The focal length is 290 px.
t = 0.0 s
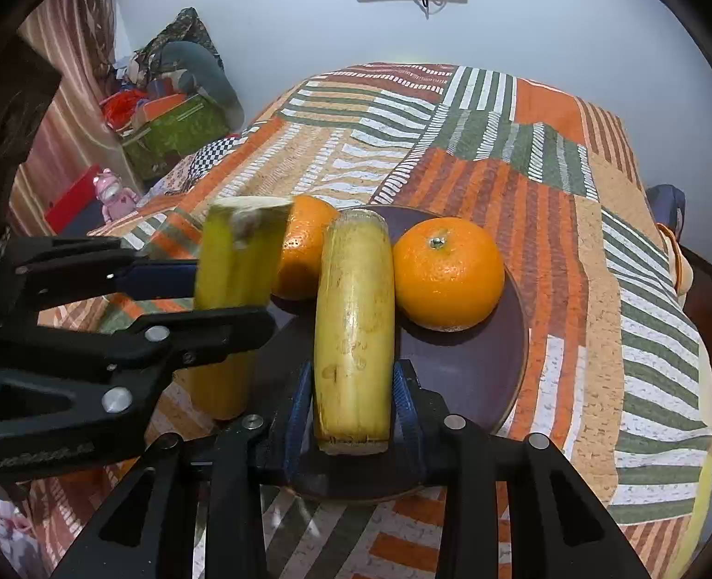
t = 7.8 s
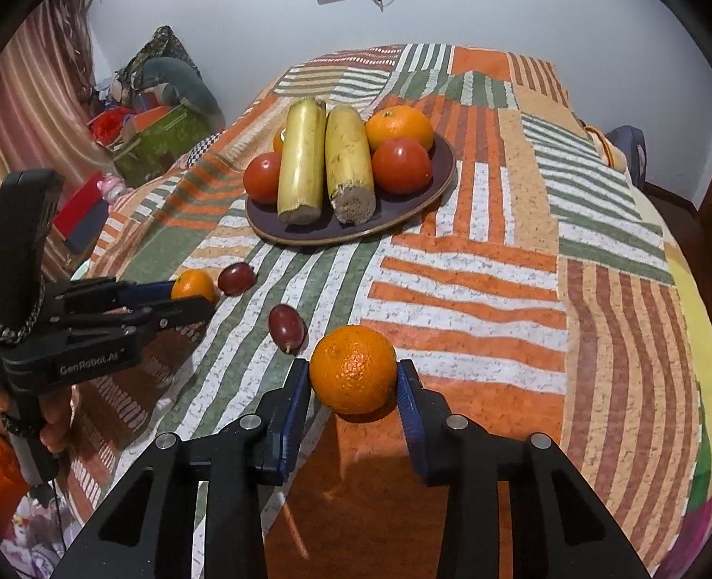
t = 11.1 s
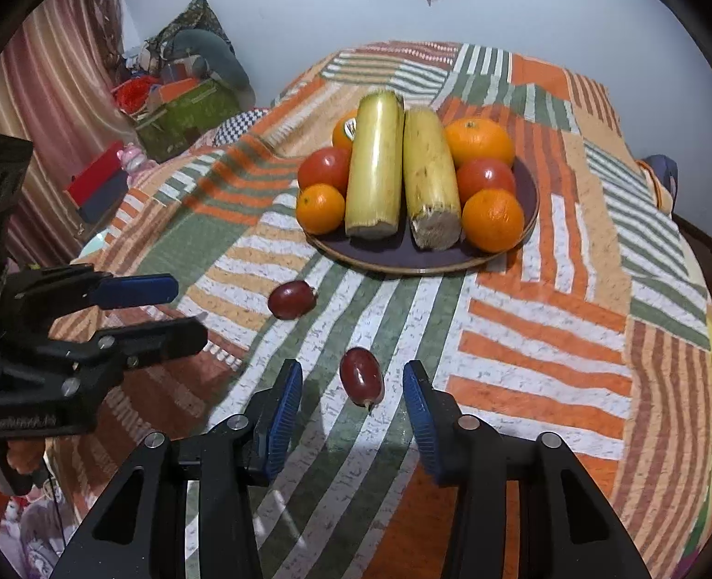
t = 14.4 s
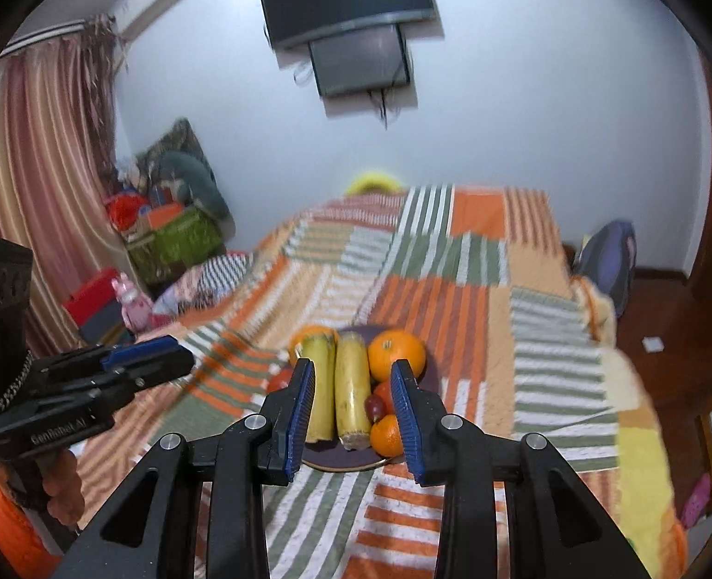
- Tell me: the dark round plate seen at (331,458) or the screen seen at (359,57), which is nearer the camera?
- the dark round plate
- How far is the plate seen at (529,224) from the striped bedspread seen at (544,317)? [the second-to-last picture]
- 0.062 metres
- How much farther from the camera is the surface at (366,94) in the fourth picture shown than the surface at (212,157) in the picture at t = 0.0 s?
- 0.364 metres
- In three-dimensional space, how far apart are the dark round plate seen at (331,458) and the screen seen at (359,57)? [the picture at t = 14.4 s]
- 1.287 metres
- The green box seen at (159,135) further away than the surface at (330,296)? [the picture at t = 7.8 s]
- yes
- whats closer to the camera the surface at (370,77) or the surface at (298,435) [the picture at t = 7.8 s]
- the surface at (298,435)
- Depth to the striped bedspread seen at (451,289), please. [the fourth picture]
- 0.420 metres
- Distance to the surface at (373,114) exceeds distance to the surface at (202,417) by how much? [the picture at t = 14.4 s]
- 0.796 metres
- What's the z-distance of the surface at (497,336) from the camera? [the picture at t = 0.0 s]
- 0.138 metres
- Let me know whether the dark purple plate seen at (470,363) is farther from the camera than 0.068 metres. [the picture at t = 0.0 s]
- yes
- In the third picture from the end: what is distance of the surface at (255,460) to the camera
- 0.063 metres
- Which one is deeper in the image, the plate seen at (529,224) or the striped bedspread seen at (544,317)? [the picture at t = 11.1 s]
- the plate
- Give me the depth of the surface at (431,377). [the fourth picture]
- 0.284 metres
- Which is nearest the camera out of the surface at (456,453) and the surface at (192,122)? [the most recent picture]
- the surface at (456,453)
